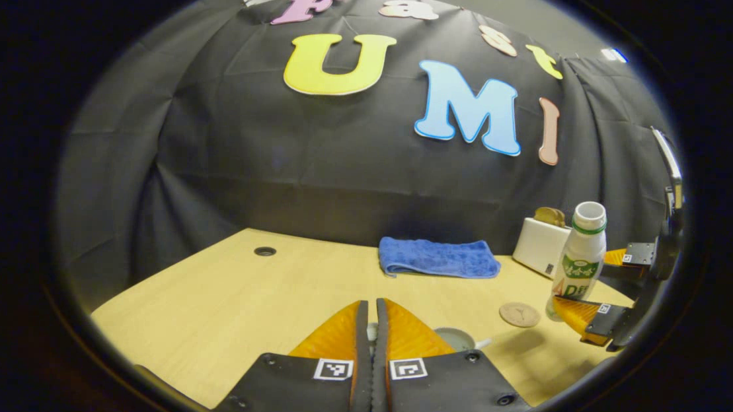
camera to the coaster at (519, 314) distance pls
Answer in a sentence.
Its depth is about 269 mm.

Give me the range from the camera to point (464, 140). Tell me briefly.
Looks like 565 mm.

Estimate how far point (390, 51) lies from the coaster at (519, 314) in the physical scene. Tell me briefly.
Best guess: 893 mm.

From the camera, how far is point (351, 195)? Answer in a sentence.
That's 601 mm.

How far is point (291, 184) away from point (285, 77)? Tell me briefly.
approx 395 mm

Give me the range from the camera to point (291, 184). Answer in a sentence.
Point (291, 184) sits about 587 mm away.

